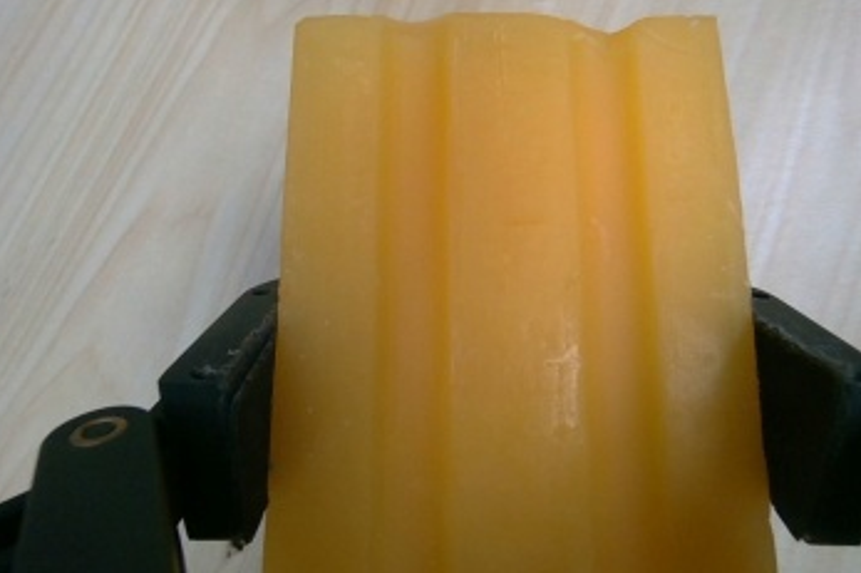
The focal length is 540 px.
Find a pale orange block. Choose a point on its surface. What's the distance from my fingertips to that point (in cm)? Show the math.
Where the fingertips would meet: pixel (503, 306), depth: about 11.2 cm
Pale orange block: pixel (517, 417), depth: about 7.3 cm
Forward = object depth - fingertip depth = 7.3 - 11.2 = -3.9 cm
Right of the fingertips: about -0.2 cm
Down from the fingertips: about 1.3 cm
Straight-line distance = sqrt(forward^2 + right^2 + down^2) = sqrt((-3.9)^2 + (-0.2)^2 + 1.3^2) = 4.1 cm
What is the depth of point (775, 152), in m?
0.160
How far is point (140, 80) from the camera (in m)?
0.172
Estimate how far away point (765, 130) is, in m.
0.161
